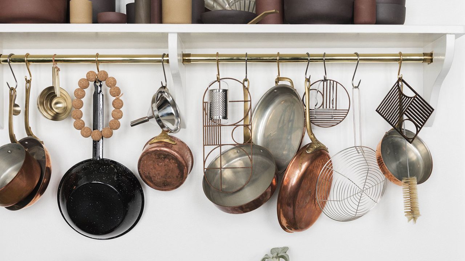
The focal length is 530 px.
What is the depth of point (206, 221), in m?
1.56
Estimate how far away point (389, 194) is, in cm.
155.1
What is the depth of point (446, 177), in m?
1.55
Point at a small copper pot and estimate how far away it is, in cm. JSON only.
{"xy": [165, 162], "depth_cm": 145.5}
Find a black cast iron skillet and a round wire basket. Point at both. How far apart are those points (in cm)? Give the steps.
Black cast iron skillet: pixel (101, 190), depth ≈ 148.1 cm
Round wire basket: pixel (350, 183), depth ≈ 153.7 cm
Difference across the image ≈ 71.5 cm
Depth difference = 153.7 - 148.1 = 5.6 cm
Distance = √(difference across the image² + depth difference²) = √(71.5² + 5.6²) = 71.7 cm
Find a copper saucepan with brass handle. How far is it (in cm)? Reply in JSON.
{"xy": [302, 182], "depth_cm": 145.0}
